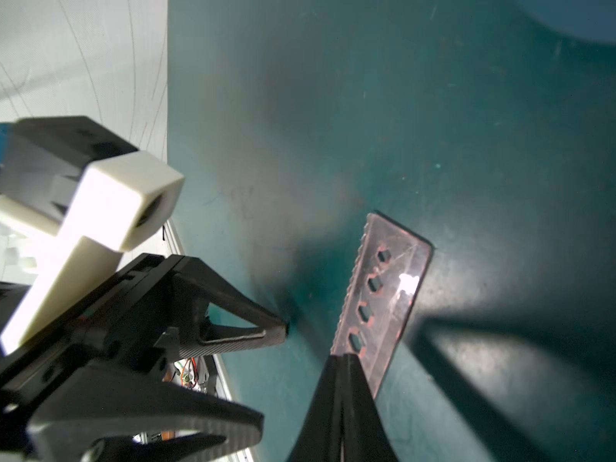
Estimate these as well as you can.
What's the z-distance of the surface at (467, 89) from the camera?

80mm.

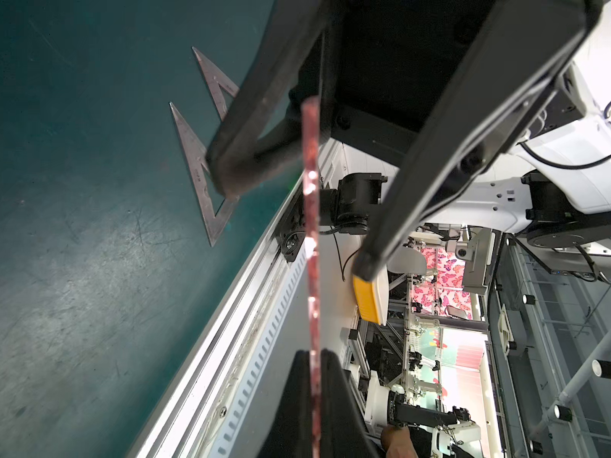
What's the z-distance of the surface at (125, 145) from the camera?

203mm.

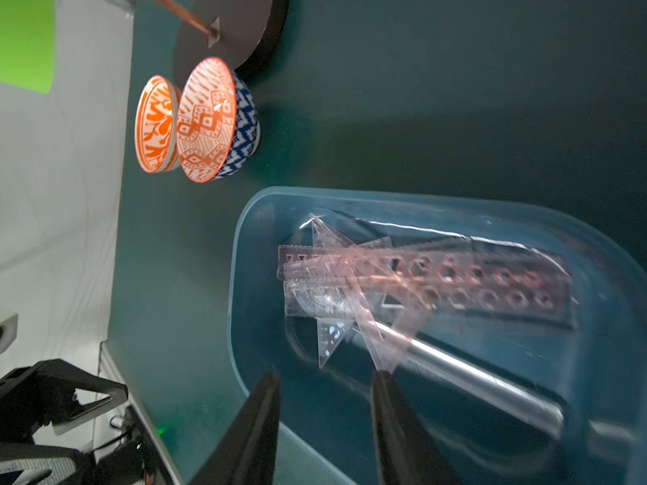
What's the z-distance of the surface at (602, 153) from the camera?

152mm.

